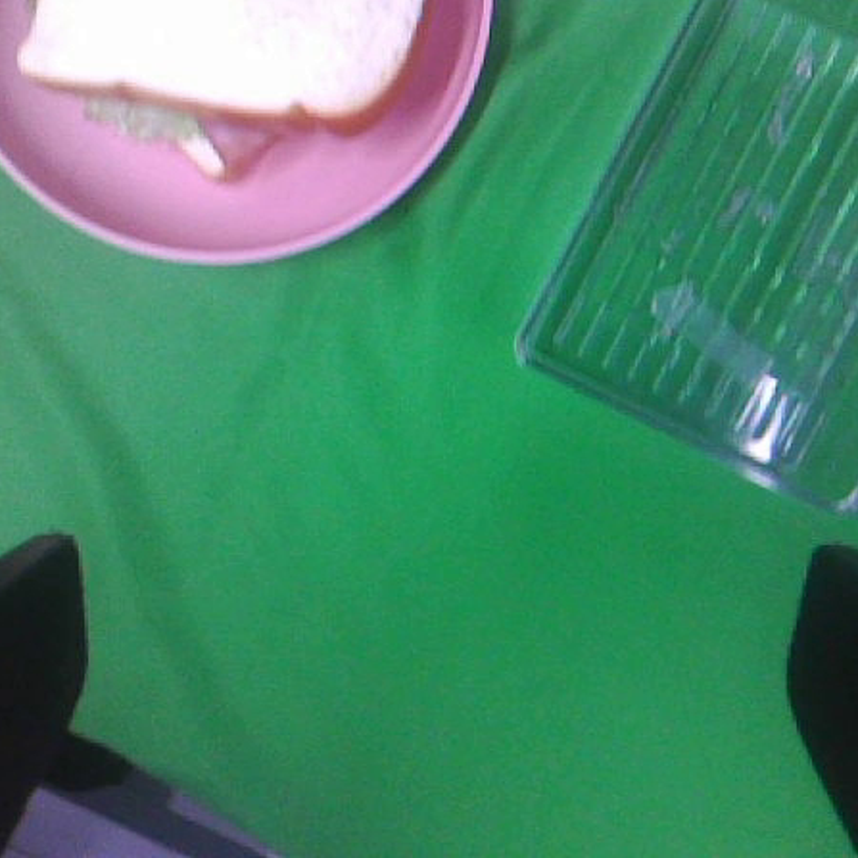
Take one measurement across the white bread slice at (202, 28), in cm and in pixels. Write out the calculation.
True size ≈ 14.1 cm
Opposite edges: (31, 28), (415, 28)
Size in the image = 415 − 31 = 384 px
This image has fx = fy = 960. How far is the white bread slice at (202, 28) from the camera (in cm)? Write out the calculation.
Distance from the camera = focal length × true size / size in the image = 960 × 14.1 / 384 = 35.2 cm
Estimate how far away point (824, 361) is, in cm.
38.1
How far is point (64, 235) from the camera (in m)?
0.385
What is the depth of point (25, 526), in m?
0.389
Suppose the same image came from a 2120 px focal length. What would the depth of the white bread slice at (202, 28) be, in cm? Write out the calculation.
Distance from the camera = focal length × true size / size in the image = 2120 × 14.1 / 384 = 77.8 cm
